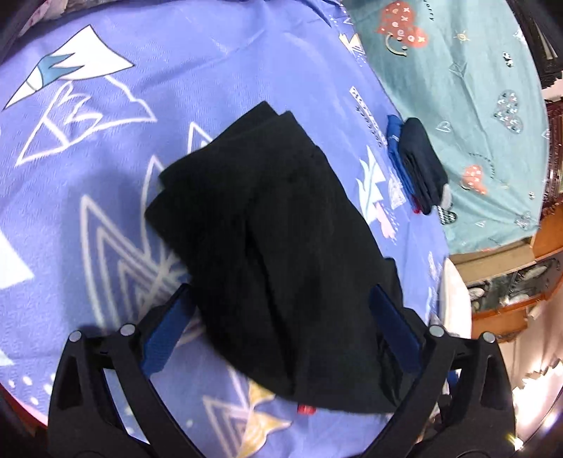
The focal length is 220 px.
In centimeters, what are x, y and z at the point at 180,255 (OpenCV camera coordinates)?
(-5.5, 1.7, 10.8)

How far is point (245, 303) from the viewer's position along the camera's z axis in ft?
0.32

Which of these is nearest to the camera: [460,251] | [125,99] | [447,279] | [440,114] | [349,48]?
[125,99]

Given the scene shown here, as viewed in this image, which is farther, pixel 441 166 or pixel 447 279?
pixel 447 279

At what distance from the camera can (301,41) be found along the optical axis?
279 mm

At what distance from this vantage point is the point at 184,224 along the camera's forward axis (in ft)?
0.33

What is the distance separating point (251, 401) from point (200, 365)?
4.5cm

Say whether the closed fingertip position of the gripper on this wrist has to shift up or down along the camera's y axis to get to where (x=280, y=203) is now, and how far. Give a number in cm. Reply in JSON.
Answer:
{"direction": "up", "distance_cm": 4.6}

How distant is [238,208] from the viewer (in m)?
0.10

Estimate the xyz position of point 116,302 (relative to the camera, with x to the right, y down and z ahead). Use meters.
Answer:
(-0.076, 0.036, 0.074)

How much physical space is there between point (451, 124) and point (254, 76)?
648 millimetres

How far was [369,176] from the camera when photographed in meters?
0.35

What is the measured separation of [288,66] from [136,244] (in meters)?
0.29

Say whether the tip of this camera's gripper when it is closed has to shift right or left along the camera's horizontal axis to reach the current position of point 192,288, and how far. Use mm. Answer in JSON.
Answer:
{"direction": "left", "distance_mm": 46}

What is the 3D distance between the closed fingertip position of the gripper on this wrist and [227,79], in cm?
19.0

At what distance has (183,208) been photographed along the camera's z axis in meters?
0.10

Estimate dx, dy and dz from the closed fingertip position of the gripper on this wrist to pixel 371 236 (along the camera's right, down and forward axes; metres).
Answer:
(0.100, -0.021, 0.096)

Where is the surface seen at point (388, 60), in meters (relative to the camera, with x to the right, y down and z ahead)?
(0.307, -0.465, 0.428)

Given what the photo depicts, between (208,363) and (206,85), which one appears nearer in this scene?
(208,363)

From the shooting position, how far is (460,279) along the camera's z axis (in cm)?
74.3

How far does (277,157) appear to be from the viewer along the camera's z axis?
0.12 m

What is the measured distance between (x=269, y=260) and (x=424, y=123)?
27.67 inches

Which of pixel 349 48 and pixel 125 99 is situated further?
pixel 349 48

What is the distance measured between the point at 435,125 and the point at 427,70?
7.24 inches

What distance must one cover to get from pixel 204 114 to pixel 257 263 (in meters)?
0.13

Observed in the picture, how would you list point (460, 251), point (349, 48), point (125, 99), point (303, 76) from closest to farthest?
point (125, 99), point (303, 76), point (349, 48), point (460, 251)

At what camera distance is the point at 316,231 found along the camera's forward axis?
0.13 metres
